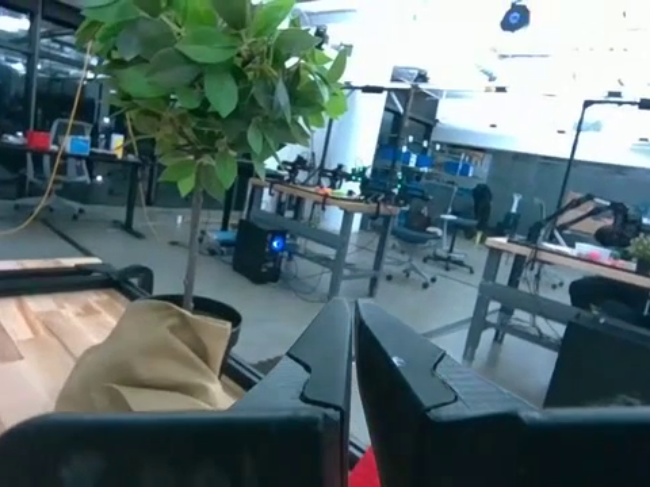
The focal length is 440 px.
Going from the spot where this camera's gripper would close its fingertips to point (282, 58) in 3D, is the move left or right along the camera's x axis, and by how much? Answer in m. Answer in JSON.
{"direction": "left", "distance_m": 0.044}

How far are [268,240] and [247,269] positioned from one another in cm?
32.4

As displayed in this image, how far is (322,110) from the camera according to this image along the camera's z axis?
1.415 feet

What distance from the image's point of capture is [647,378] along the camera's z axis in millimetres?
2033

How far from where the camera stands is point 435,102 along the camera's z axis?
17.494 ft

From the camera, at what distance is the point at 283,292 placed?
11.624 ft

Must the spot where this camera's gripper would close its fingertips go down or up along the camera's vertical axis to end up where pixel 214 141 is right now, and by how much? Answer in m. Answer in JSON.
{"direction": "up", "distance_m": 0.101}

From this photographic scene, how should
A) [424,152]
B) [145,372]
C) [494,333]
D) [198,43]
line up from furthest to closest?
[424,152]
[494,333]
[145,372]
[198,43]

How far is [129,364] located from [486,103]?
538.5cm

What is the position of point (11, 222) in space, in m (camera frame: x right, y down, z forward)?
(-2.760, -0.185, 3.810)

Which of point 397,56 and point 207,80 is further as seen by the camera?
point 397,56

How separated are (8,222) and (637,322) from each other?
15.505 feet

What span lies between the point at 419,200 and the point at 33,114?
3815mm

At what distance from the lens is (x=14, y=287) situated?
657 mm

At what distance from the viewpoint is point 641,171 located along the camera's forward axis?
13.707 ft

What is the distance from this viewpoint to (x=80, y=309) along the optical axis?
2.139 ft

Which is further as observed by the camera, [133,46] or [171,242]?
[171,242]

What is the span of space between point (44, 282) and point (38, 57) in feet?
14.757

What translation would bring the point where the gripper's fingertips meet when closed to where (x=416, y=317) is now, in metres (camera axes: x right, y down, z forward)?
(0.725, 0.576, 3.458)

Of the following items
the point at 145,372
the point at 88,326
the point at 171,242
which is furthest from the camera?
the point at 171,242

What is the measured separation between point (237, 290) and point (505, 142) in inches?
136.35

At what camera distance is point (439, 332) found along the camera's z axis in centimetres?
334.9

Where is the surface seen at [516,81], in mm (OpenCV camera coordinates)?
(2117, -1790, 4857)

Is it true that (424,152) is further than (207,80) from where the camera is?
Yes

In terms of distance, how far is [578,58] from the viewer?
4.530 meters

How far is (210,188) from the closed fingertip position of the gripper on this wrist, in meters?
0.304

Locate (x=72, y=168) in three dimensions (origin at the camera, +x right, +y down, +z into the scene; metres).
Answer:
(-2.512, -0.747, 4.319)
